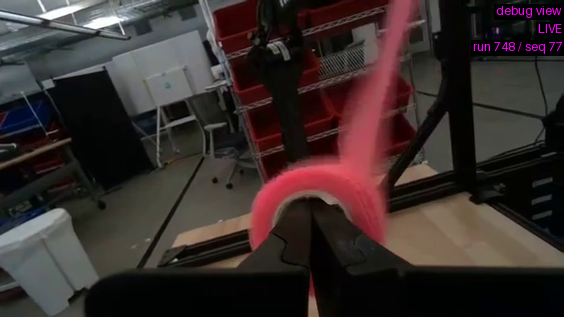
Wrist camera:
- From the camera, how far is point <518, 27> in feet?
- 14.7 feet
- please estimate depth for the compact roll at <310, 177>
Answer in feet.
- 0.3 feet
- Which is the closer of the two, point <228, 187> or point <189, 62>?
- point <228, 187>
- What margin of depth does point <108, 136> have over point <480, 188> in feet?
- 11.5 feet
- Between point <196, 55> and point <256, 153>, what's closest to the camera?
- point <256, 153>
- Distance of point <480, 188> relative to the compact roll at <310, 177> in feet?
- 2.2 feet
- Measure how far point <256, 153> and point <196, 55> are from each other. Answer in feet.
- 10.6 feet
